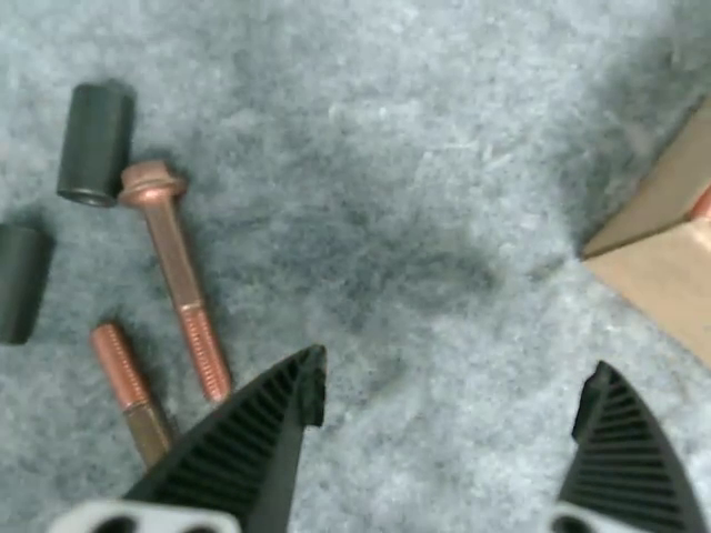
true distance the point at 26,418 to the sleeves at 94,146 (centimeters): 8.3
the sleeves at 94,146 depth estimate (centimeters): 14.8
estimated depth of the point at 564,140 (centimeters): 16.6
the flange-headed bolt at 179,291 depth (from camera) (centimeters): 14.7
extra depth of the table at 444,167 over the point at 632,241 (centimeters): 3.3
